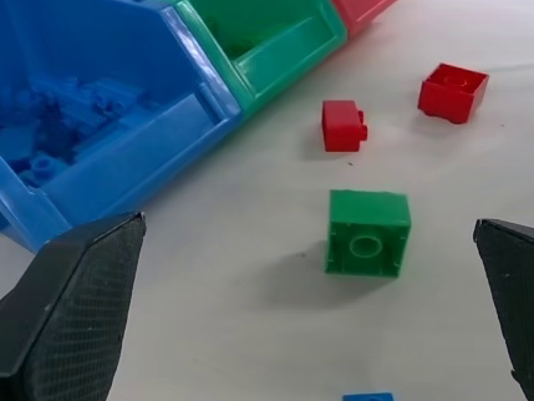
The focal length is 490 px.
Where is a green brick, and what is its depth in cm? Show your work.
Location: (369, 221)
Endpoints: (366, 274), (371, 192)
Size in pixels = sqrt((371 - 366)^2 + (274 - 192)^2) = 82 px
True size ≈ 3.5 cm
Distance from the camera = focal length * true size / size in pixels = 490 * 3.5 / 82 = 20.9 cm
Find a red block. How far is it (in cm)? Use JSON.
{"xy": [452, 92], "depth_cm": 28.6}
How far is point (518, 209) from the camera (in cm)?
23.5
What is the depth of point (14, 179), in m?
0.180
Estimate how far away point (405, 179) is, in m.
0.257
